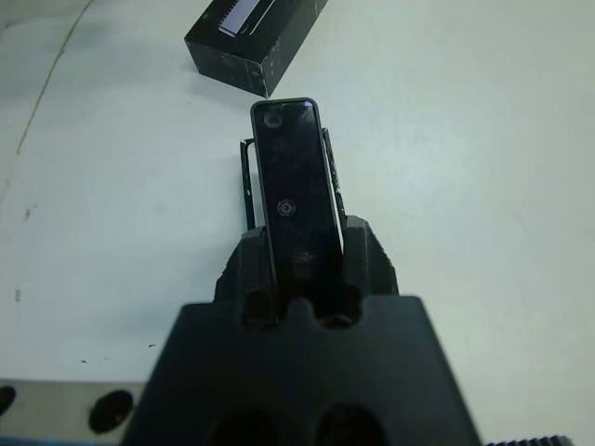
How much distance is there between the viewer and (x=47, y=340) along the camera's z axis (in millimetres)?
146

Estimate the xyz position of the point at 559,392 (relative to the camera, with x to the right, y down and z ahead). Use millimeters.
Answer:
(124, 76, 131)

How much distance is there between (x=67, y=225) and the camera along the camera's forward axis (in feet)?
0.536

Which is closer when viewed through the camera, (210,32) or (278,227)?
(278,227)

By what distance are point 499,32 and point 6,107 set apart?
362 mm

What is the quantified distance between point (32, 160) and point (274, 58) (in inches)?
6.76

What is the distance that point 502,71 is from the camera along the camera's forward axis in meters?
0.185

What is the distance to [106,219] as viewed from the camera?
16.4 cm

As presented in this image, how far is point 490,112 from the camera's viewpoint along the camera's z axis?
0.577ft

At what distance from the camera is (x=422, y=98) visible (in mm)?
180

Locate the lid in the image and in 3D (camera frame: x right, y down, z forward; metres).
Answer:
[256, 37], at (-0.031, -0.121, 0.165)

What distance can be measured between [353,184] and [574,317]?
136 millimetres

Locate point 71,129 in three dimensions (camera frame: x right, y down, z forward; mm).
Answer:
(-158, -73, 182)

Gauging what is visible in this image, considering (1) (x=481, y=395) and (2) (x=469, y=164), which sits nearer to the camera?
(1) (x=481, y=395)

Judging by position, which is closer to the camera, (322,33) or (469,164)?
(469,164)

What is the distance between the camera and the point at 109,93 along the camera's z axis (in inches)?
7.44

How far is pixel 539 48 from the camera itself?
0.190 metres

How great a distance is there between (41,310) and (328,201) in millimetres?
171
